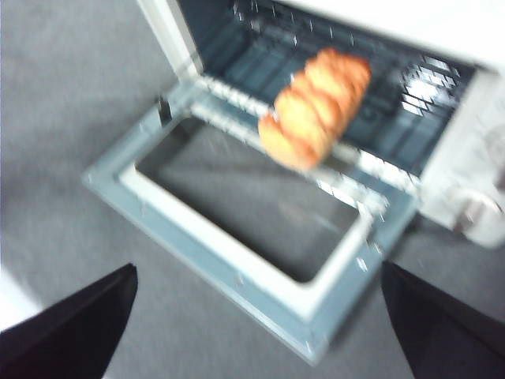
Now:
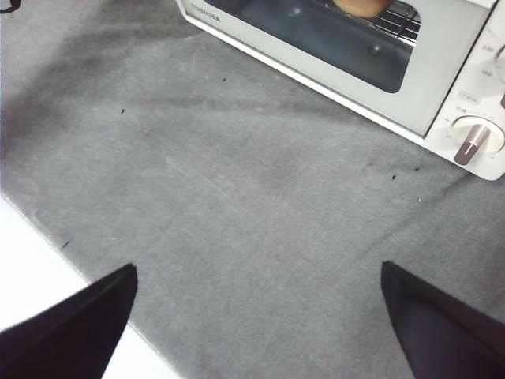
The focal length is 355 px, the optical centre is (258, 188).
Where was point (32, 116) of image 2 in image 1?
[29, 179]
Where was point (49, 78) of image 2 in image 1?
[47, 141]
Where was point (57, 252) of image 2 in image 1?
hidden
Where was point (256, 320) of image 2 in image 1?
out of view
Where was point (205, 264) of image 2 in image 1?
[202, 335]
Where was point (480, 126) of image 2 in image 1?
[473, 198]
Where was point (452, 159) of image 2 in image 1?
[449, 227]
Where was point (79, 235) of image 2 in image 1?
hidden
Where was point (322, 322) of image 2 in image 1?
out of view
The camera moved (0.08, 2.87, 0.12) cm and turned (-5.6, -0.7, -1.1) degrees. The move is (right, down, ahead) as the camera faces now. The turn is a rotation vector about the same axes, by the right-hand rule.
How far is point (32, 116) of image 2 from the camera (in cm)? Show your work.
Match in image 1: (29, 179)
Lens distortion: small
Corrected for the turn = (29, 179) rotated by (5.6, 0.7, 1.1) degrees = (34, 140)
Parallax in y = 140 - 116 = 24 px
Pixels from centre = 140 - 188 = -48 px
Depth = (focal length * move down - pixels from centre * move ahead) / parallax = (355 * 2.87 - (-48) * 0.12) / 24 = (1018.85 - (-5.76)) / 24 = 1024.61 / 24 = 42.7 cm
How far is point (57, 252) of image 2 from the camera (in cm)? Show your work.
Match in image 1: hidden, so can't triangulate
Estimated depth ~ 36.5 cm
